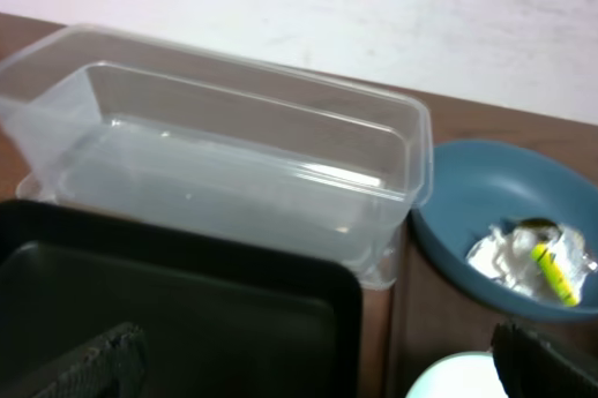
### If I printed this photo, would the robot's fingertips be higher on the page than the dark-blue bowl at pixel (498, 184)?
no

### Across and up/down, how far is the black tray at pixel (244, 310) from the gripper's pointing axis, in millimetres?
left 54 / down 116

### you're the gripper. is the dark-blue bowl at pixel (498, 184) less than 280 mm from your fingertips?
no

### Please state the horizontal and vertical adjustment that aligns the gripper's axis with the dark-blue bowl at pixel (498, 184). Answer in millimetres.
right 193 / down 81

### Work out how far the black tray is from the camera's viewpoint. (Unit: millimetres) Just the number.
275

